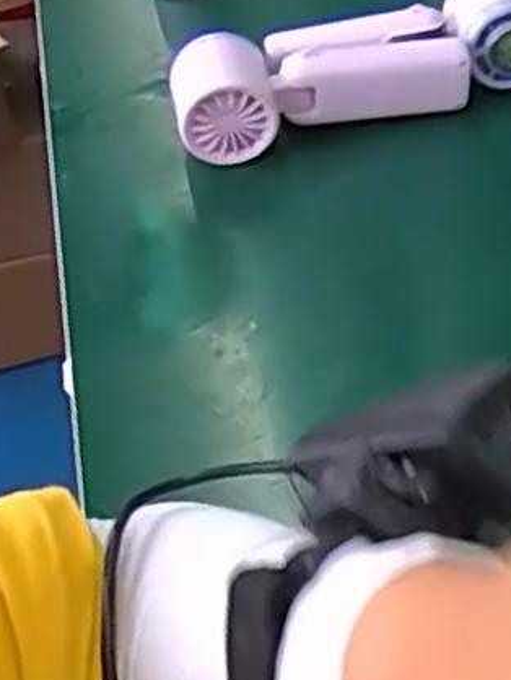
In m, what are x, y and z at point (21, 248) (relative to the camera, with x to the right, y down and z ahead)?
(-0.303, -0.121, 1.429)

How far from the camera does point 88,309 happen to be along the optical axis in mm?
528

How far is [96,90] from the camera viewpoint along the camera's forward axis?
67.8 cm

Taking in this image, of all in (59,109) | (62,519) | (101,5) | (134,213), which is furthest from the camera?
(101,5)

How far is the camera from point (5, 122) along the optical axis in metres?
1.330

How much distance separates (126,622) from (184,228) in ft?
1.019

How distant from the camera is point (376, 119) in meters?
0.615

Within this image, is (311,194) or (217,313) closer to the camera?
(217,313)

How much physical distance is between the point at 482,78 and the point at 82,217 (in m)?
0.243

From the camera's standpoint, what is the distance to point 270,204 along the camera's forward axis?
22.98 inches

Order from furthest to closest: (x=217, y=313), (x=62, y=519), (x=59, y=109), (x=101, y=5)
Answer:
(x=101, y=5) → (x=59, y=109) → (x=217, y=313) → (x=62, y=519)

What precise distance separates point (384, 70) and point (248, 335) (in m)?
0.191

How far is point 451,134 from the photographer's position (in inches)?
24.52

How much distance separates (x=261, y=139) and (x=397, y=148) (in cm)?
8.1

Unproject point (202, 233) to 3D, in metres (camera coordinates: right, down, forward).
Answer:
(-0.028, -0.056, 0.571)

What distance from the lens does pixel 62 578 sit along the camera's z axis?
0.292 m

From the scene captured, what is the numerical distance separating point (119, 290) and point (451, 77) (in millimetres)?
224

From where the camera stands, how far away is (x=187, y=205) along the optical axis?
0.588m

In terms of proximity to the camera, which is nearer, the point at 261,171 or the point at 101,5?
the point at 261,171

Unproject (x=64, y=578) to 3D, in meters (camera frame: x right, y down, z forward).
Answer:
(-0.049, 0.061, 0.292)

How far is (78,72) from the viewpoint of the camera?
0.688 m

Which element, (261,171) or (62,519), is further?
(261,171)

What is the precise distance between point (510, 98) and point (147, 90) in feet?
0.738
